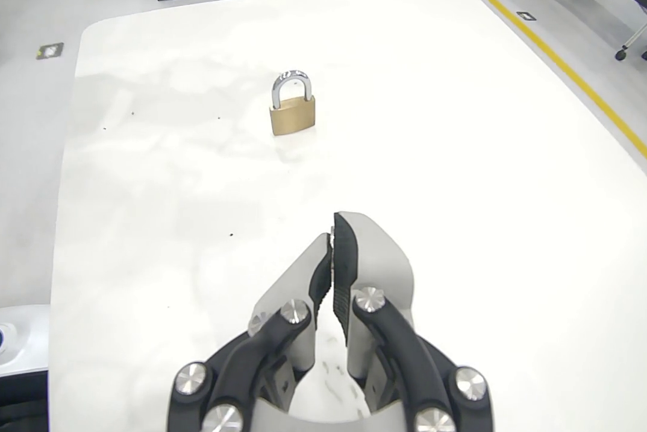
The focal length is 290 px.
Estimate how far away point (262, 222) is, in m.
0.246
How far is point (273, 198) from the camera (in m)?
0.257
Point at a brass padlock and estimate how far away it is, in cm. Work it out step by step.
Pixel: (294, 114)
Edges: (287, 71), (295, 131)
Size in pixels = sqrt((295 - 287)^2 + (131 - 71)^2) = 61 px
Physical size ≈ 5.7 cm
Distance from the camera = focal length * physical size / size in pixels = 290 * 5.7 / 61 = 27.1 cm
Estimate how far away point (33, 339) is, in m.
0.486
